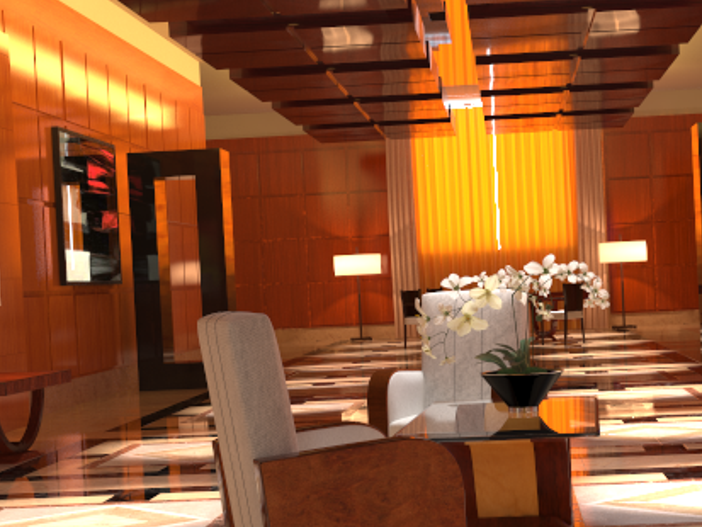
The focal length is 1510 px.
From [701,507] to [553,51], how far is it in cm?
1021

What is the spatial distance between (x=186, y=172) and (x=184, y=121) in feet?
13.1

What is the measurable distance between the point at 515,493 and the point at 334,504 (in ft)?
5.60

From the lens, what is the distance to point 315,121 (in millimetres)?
20965

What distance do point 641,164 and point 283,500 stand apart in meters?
23.5

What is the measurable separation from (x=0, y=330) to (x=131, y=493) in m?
4.36

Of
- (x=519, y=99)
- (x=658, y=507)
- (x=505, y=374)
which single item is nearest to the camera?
(x=505, y=374)

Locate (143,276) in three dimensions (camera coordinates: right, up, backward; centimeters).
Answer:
(-216, -14, -1587)

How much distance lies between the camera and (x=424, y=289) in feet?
89.0

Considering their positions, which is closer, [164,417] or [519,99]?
[164,417]

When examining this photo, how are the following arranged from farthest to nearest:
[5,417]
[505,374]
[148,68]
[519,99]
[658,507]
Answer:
1. [519,99]
2. [148,68]
3. [5,417]
4. [658,507]
5. [505,374]

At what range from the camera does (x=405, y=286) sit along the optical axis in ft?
88.6

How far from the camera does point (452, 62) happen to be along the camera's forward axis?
2198 centimetres

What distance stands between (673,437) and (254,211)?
1894 cm

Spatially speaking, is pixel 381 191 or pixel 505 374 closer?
pixel 505 374

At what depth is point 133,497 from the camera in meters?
7.66

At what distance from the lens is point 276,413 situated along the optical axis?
13.4 ft

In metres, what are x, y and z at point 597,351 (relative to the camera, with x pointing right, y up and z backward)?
(3.18, -1.13, -19.25)

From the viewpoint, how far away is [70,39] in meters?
14.8

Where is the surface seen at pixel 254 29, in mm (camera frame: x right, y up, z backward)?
(-847, 2055, -13419)

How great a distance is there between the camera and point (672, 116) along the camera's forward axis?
26.7m

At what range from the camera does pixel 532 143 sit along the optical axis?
26907 mm

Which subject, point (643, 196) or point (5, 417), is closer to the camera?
point (5, 417)
